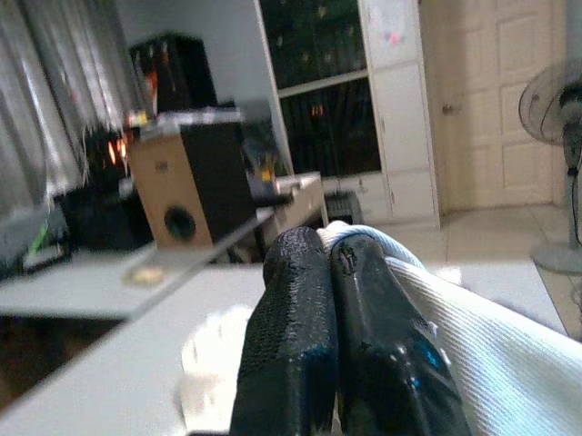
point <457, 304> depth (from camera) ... 0.085 m
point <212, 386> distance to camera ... 0.438 m
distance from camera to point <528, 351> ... 0.081 m
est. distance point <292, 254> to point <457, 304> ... 0.041 m
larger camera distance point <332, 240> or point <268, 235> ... point <268, 235>
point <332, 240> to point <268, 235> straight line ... 1.261 m
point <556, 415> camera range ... 0.079 m
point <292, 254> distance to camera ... 0.079 m
